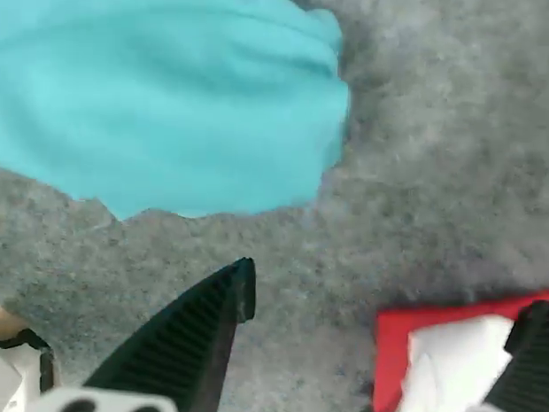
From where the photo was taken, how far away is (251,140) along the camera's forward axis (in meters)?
0.16

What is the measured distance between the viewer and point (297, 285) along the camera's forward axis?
0.675ft

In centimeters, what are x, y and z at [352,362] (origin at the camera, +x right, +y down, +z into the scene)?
(4.4, 8.8, 22.9)

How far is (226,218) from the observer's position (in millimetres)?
190

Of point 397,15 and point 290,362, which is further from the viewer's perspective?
point 290,362

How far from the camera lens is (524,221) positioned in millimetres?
201

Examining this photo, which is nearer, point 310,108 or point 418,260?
point 310,108

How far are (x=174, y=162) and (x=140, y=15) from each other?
56mm

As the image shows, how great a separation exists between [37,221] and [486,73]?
208mm

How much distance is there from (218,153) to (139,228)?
0.193 ft

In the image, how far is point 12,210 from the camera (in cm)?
18.1

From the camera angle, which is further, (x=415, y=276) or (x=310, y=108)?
(x=415, y=276)

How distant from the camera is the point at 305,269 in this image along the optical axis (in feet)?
0.66

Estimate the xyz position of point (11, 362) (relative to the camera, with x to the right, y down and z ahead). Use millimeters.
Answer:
(-136, 81, 207)

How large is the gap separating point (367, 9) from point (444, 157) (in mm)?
73

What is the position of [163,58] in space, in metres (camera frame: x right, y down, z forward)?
(-0.042, -0.056, 0.154)

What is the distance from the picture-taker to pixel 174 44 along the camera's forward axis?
0.15 metres

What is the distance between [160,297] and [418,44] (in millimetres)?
167

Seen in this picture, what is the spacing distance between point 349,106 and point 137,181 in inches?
3.75

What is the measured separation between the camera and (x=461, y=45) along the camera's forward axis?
0.17 m

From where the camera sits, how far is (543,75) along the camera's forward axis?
0.17 meters
